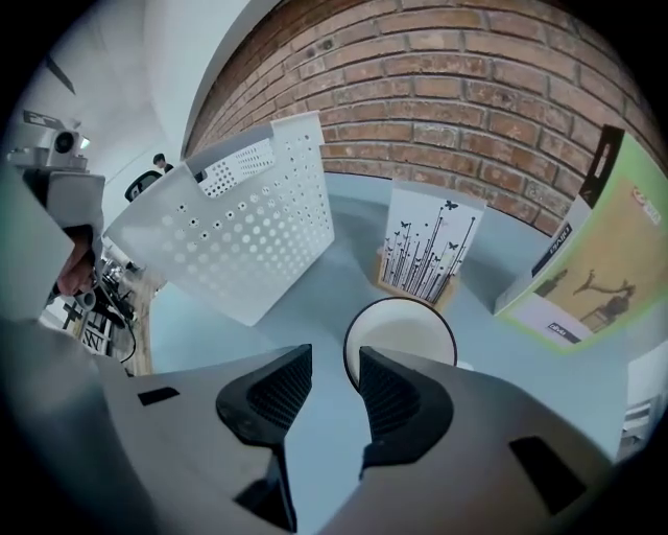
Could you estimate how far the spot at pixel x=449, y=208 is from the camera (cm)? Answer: Approximately 11.8 centimeters.
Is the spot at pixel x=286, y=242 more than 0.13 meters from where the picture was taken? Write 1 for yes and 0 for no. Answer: 1
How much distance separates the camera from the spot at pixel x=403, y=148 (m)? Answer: Approximately 0.354 meters.
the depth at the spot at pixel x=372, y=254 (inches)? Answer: Approximately 10.6 inches.
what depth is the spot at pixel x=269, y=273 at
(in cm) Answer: Approximately 19.8 centimeters.
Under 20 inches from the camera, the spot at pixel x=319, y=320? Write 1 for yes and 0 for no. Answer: 1
